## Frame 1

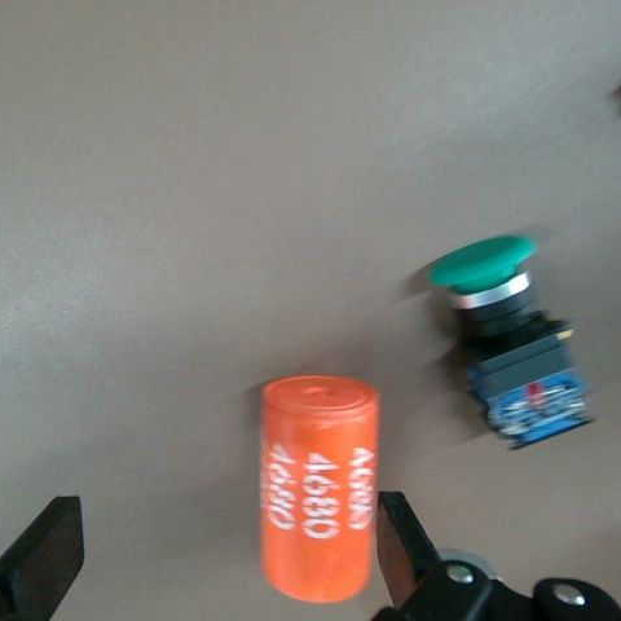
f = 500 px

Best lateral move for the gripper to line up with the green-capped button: right.
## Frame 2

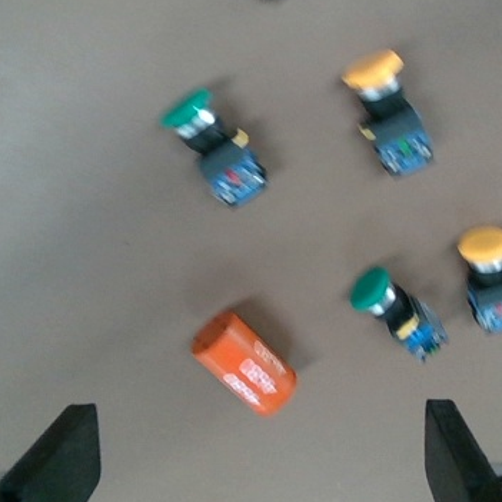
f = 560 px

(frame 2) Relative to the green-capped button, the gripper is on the left.
